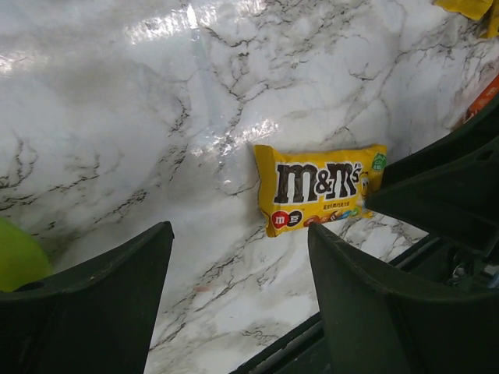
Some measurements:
> If the picture loses rows of pixels from its bottom, does the yellow packet at (323, 187) outlast the green fruit at (25, 264)?
yes
> Would packing the green fruit at (25, 264) away shrink the tally of items right of the gripper in the camera's view?
no
> A person faces the camera. To push the yellow packet at (323, 187) toward the green fruit at (25, 264), which way should they slide it, their left or right?
right
> If this scene were split into depth-ordered layers for compositing, would the layer for the green fruit at (25, 264) sit below the layer for the yellow packet at (323, 187)?
no
> Which would a tape measure from the camera show a smaller reading for, the green fruit at (25, 264) or the yellow packet at (323, 187)?
the green fruit
